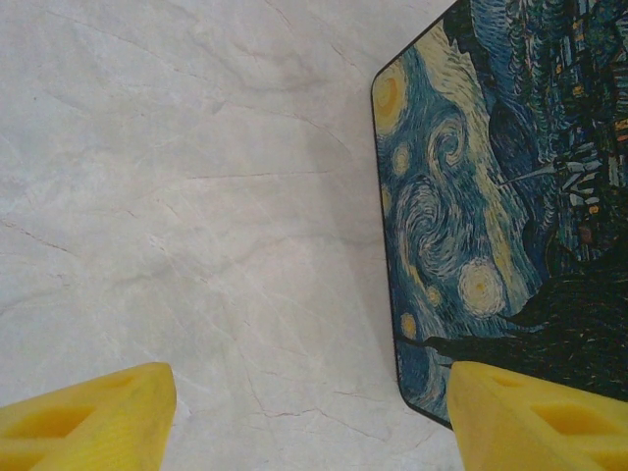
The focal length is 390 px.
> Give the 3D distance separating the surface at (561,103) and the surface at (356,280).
~0.164 metres
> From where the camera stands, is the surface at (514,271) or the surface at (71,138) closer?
The surface at (514,271)
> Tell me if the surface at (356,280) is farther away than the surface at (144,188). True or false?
True
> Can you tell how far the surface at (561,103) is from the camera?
~0.157 metres
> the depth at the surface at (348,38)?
~0.294 metres
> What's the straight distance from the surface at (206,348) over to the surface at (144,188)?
~0.106 metres
